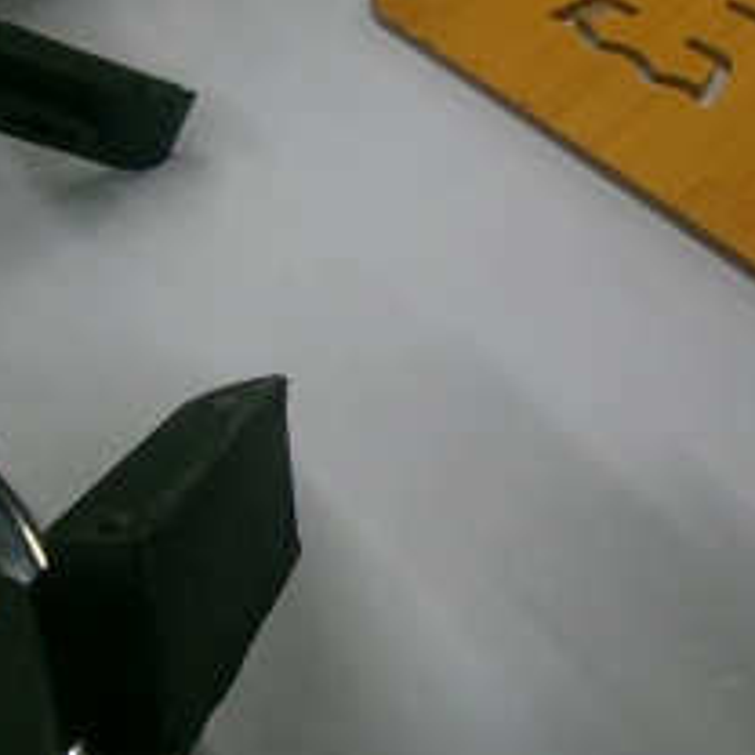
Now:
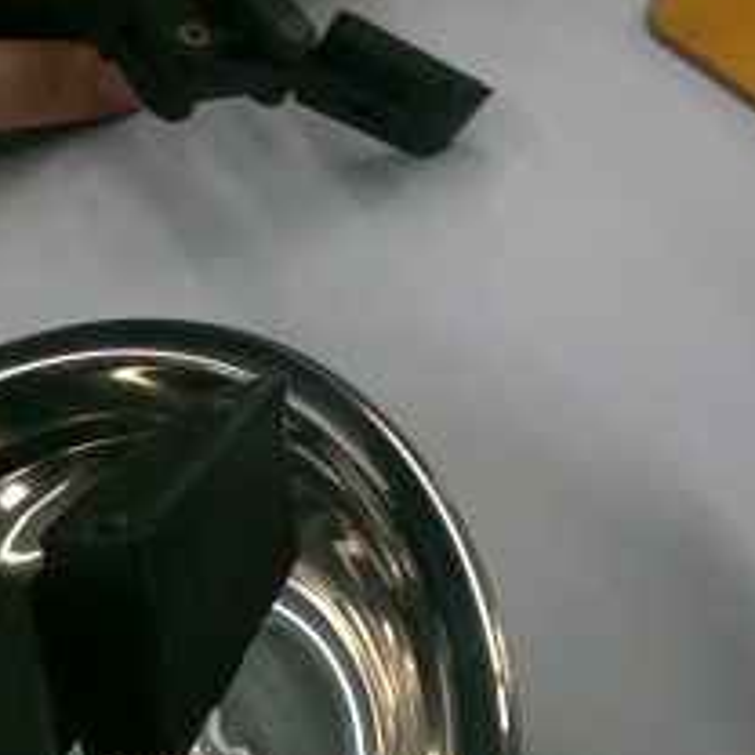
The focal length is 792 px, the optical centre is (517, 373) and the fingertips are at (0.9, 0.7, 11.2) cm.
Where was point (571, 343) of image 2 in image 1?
[293, 353]
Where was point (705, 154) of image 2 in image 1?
[429, 140]
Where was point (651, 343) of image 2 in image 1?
[375, 344]
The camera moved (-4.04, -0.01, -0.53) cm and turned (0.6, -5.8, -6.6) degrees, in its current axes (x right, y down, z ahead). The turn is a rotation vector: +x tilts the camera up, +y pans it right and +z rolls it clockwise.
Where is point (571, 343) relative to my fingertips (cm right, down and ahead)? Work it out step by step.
In image 1: (293, 353)
Lens distortion: small
Without the rotation = (293, 353) rotated by (-0.6, 5.8, 6.6) degrees = (381, 341)
Disparity in x = 381 - 571 = -190 px
Pixels from centre = 381 - 517 = -136 px
Depth = (focal length * move right - pixels from centre * move ahead) / disparity = (792 * (-4.04) - (-136) * (-0.53)) / (-190) = (-3199.68 - 72.08) / (-190) = -3271.76 / (-190) = 17.2 cm
Right of the camera = (x - centre x) * depth / focal length = (571 - 517) * 17.2 / 792 = 1.2 cm
Down from the camera = (y - centre y) * depth / focal length = (343 - 373) * 17.2 / 792 = -0.7 cm
Offset = (right, down, depth) - fingertips = (1.2, -0.7, 17.2) - (0.9, 0.7, 11.2) = (0.3, -1.4, 6.0) cm
If I closed now, would that point be between the fingertips? no
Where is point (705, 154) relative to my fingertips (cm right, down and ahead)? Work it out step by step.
In image 1: (429, 140)
Lens distortion: small
Without the rotation = (429, 140) rotated by (-0.6, 5.8, 6.6) degrees = (536, 146)
Disparity in x = 536 - 705 = -169 px
Pixels from centre = 536 - 517 = 19 px
Depth = (focal length * move right - pixels from centre * move ahead) / disparity = (792 * (-4.04) - 19 * (-0.53)) / (-169) = (-3199.68 - (-10.07)) / (-169) = -3189.61 / (-169) = 18.9 cm
Right of the camera = (x - centre x) * depth / focal length = (705 - 517) * 18.9 / 792 = 4.5 cm
Down from the camera = (y - centre y) * depth / focal length = (154 - 373) * 18.9 / 792 = -5.2 cm
Offset = (right, down, depth) - fingertips = (4.5, -5.2, 18.9) - (0.9, 0.7, 11.2) = (3.6, -5.9, 7.7) cm
If I closed now, would that point be between the fingertips? no
